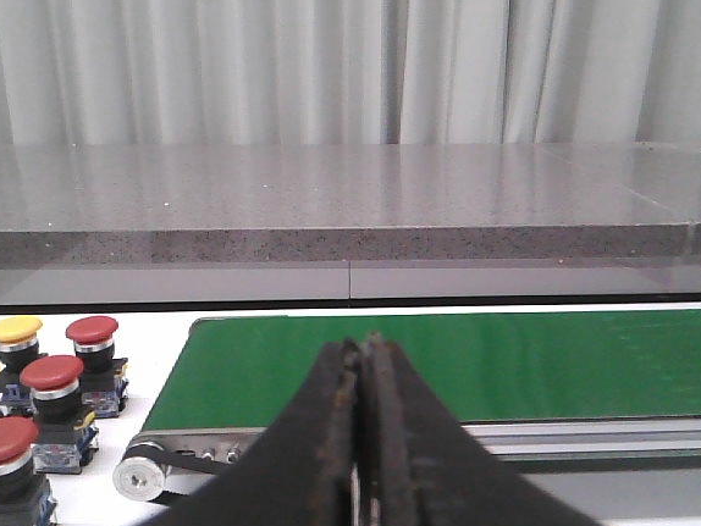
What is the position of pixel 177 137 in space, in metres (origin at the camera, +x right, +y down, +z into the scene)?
(-0.351, -0.256, 1.219)

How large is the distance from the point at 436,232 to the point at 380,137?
0.65 metres

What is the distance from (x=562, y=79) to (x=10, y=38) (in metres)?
1.09

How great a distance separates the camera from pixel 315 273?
0.67m

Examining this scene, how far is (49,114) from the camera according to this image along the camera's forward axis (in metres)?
1.21

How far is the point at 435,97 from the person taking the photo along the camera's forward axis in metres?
1.25

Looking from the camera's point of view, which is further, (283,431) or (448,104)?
(448,104)

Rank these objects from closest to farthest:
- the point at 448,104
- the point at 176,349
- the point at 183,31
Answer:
the point at 176,349 → the point at 183,31 → the point at 448,104

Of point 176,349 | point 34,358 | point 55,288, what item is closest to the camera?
point 34,358

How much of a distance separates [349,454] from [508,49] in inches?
49.95

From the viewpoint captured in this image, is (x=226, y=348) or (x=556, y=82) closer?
(x=226, y=348)

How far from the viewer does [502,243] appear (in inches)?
25.72

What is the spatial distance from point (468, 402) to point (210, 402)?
0.16 m

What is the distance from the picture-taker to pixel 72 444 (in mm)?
413

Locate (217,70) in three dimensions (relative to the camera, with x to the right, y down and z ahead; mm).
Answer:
(-265, -386, 1195)

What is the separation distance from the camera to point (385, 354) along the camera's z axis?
11.4 centimetres

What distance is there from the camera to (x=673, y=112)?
50.84 inches

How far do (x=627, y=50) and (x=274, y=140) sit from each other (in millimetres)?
753

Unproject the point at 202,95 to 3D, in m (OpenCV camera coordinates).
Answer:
(-0.301, -0.340, 1.215)

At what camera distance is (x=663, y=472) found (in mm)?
412

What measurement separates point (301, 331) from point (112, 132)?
0.93 m

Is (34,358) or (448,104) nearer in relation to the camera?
(34,358)

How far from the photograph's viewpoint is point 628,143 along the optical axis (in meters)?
1.26
